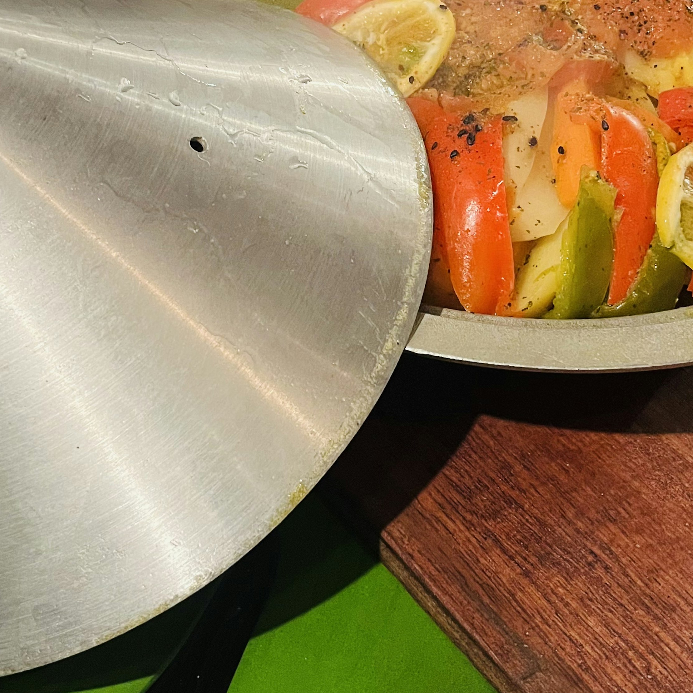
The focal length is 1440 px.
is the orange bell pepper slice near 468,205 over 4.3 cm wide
No.
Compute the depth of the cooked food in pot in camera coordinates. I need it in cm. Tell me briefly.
I'd estimate 50 cm.
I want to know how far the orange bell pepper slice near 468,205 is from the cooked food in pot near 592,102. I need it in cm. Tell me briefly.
Just about 7 cm.
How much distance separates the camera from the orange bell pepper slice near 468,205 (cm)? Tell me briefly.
The camera is 47 cm from the orange bell pepper slice near 468,205.
